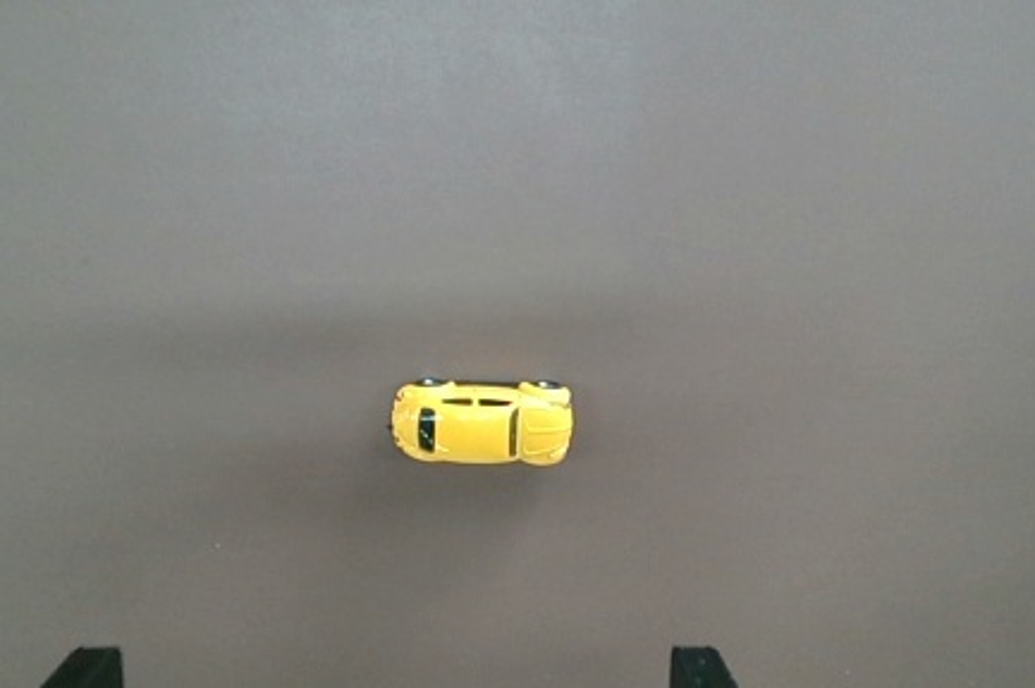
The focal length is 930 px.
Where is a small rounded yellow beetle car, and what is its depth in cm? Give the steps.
Pixel: (481, 424)
Endpoints: (390, 421), (572, 425)
Size in pixels = sqrt((572 - 390)^2 + (425 - 421)^2) = 182 px
True size ≈ 10.5 cm
Distance = focal length * true size / size in pixels = 930 * 10.5 / 182 = 53.7 cm
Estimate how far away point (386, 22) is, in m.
0.521
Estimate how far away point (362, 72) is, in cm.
52.5
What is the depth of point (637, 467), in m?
0.570
